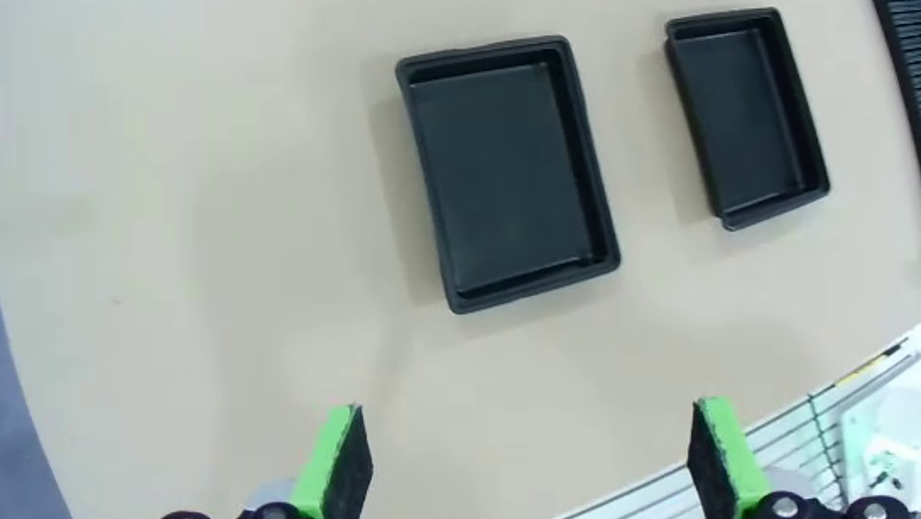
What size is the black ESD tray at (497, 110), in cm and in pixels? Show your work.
Real size ≈ 18.8 cm
Edges: (479, 48), (537, 292)
Size in pixels = √((537 - 479)² + (292 - 48)²) = 251 px
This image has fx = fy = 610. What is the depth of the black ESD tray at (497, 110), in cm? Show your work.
Depth = focal length · real size / size in pixels = 610 · 18.8 / 251 = 45.7 cm
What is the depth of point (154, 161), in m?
0.394
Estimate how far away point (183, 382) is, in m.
0.394
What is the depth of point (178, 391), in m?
0.392
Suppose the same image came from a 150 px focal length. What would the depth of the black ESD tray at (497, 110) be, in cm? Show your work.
Depth = focal length · real size / size in pixels = 150 · 18.8 / 251 = 11.2 cm
